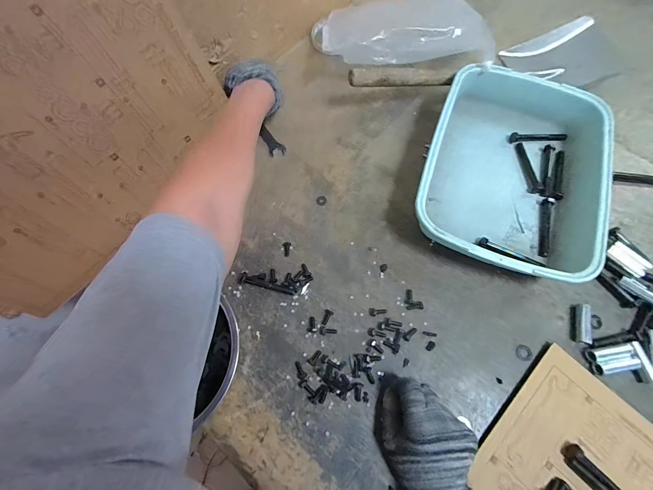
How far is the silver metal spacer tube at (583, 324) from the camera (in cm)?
37.2
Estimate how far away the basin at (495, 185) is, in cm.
42.5
